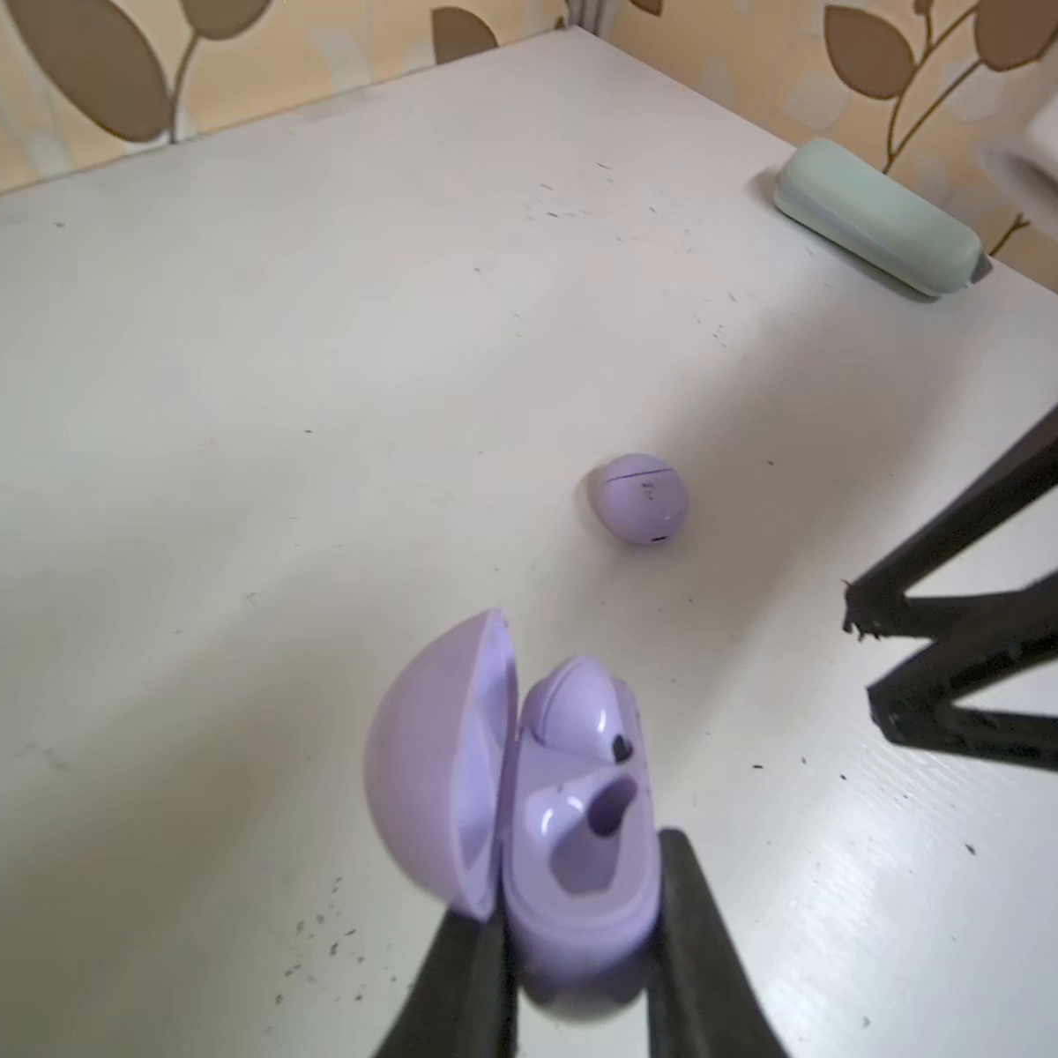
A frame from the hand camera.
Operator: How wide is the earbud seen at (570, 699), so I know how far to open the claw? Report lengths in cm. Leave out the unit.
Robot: 1.5
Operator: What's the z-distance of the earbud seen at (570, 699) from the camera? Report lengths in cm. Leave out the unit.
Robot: 9.3
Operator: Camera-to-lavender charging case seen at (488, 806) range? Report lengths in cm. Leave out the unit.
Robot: 7.9
